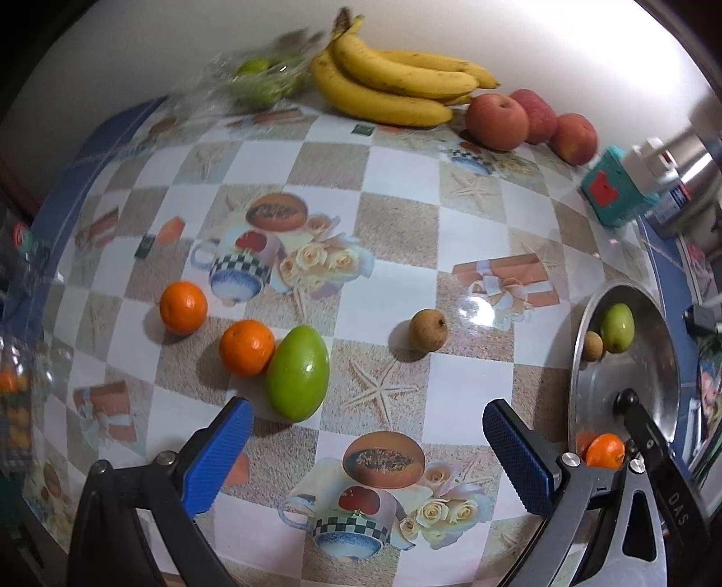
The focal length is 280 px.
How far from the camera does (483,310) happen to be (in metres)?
0.191

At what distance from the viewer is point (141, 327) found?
17.1 cm

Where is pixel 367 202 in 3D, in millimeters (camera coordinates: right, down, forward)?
(2, -93, 210)

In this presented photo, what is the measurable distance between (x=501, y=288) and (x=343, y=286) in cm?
12.2

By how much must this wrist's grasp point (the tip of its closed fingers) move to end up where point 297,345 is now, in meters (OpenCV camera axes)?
(-0.037, -0.020, 0.018)

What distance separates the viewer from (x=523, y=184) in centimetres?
23.3

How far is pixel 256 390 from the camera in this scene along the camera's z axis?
0.167 metres

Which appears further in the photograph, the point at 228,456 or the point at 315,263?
the point at 315,263

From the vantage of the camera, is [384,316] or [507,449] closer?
[507,449]

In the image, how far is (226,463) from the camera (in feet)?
0.259

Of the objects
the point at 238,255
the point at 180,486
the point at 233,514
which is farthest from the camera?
the point at 238,255

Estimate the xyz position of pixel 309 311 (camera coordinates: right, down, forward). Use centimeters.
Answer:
(-3.8, -0.4, 18.4)

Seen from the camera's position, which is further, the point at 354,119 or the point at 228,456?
the point at 354,119

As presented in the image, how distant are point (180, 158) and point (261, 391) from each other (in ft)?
0.874

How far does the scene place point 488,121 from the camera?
0.693ft

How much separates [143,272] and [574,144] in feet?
1.663

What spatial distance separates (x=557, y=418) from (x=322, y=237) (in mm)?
234

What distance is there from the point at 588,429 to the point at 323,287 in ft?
0.834

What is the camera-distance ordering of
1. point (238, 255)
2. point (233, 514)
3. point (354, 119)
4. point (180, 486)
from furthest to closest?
point (354, 119) → point (238, 255) → point (233, 514) → point (180, 486)

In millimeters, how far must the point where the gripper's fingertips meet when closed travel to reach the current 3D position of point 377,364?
48

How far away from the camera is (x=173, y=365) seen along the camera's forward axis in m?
0.166

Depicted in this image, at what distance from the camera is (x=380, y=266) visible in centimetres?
19.5

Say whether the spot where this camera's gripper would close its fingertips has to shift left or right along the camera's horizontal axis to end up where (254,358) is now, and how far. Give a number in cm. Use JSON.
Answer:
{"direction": "left", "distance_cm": 6.2}

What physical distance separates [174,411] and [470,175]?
32.1cm

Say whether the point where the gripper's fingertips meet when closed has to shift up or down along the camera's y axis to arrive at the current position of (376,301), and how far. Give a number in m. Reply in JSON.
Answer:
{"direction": "up", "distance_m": 0.046}

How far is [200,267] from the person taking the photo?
18.7 centimetres

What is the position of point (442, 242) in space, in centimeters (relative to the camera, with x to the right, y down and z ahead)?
(6.0, -5.8, 20.4)
